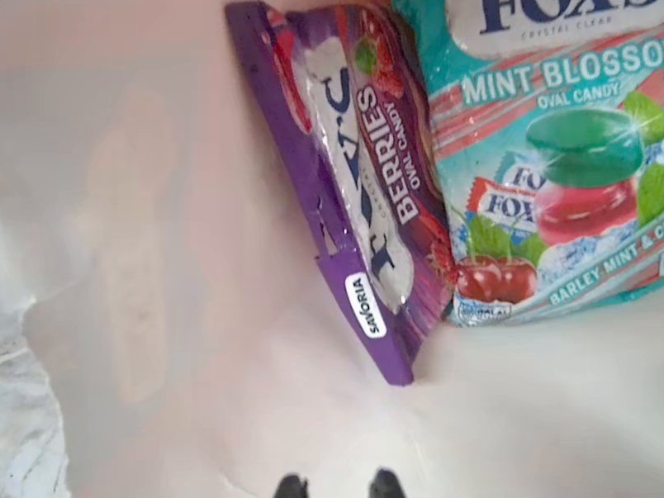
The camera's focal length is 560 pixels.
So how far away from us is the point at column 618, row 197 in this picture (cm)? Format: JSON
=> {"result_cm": 19.0}
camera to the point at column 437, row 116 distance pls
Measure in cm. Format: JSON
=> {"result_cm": 19.4}
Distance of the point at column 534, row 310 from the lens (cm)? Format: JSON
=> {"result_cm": 20.5}
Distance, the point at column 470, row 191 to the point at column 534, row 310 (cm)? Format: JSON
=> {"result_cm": 4.8}
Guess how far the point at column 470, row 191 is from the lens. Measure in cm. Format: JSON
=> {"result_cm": 19.6}
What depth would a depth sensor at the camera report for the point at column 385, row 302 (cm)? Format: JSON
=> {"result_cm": 18.3}
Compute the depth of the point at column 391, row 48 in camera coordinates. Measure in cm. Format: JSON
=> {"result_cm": 19.2}
